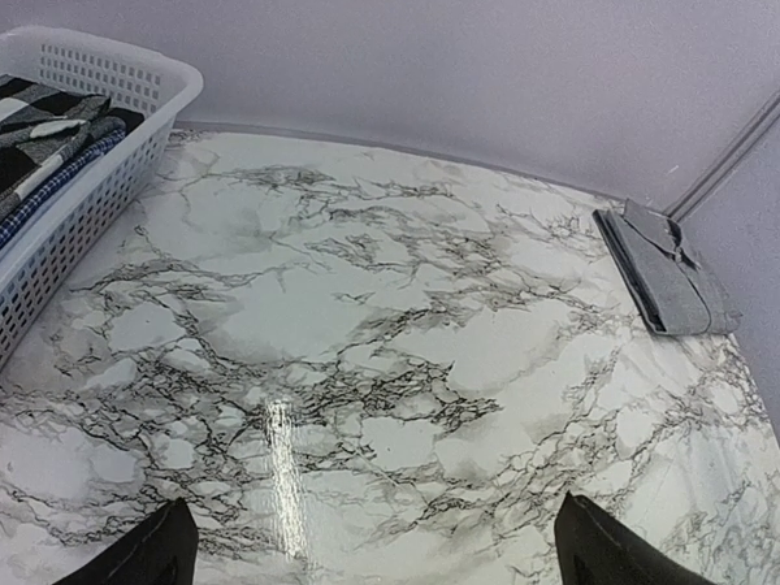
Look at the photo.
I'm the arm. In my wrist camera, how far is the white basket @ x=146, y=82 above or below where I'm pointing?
Up: 130mm
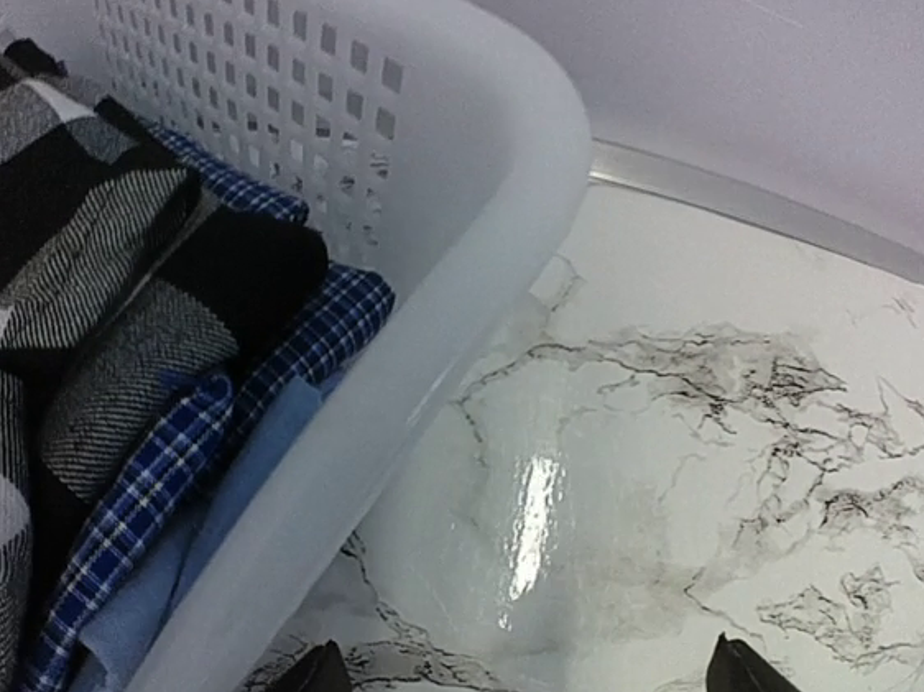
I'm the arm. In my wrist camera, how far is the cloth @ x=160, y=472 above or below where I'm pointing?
Up: 41mm
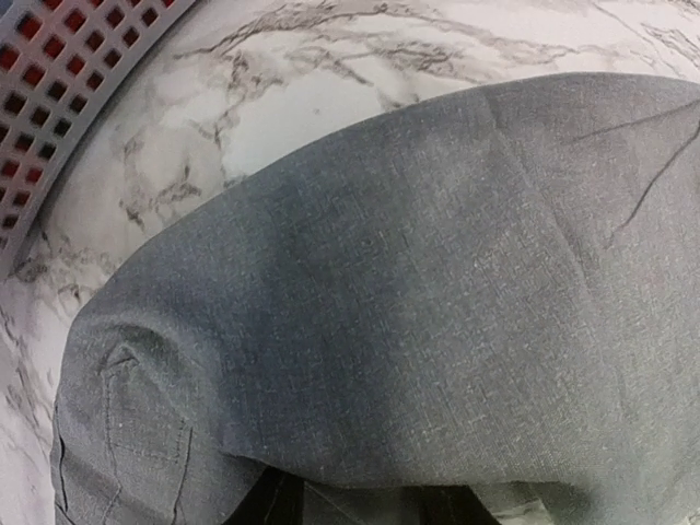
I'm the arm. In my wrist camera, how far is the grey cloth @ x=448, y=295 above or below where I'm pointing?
Up: 41mm
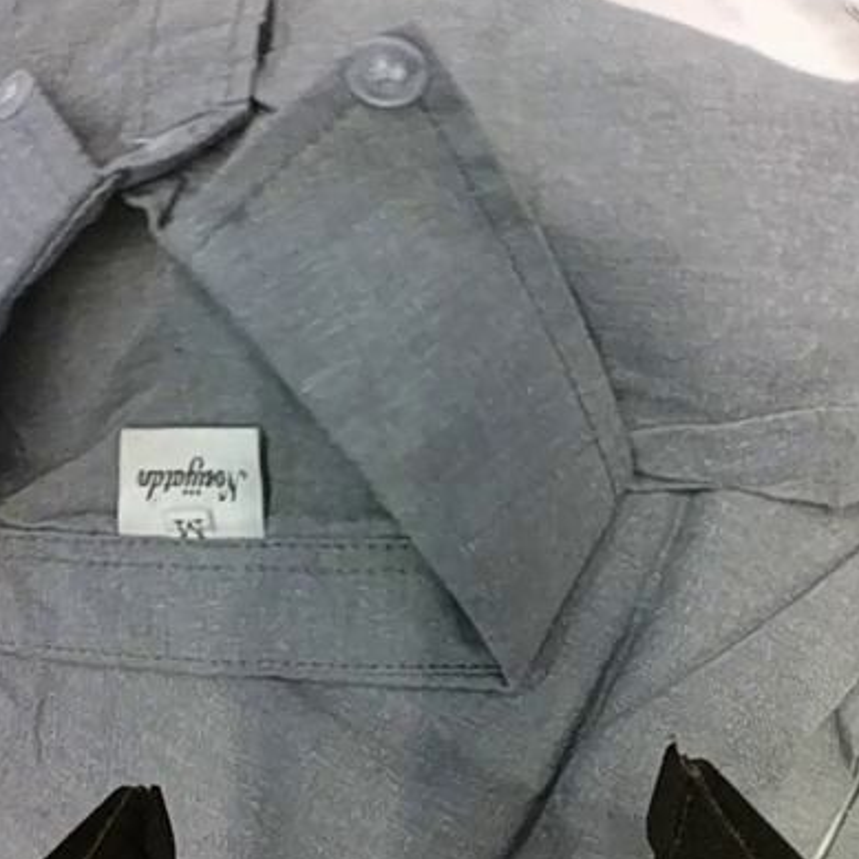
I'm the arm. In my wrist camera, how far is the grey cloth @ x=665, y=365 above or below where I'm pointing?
Up: 41mm
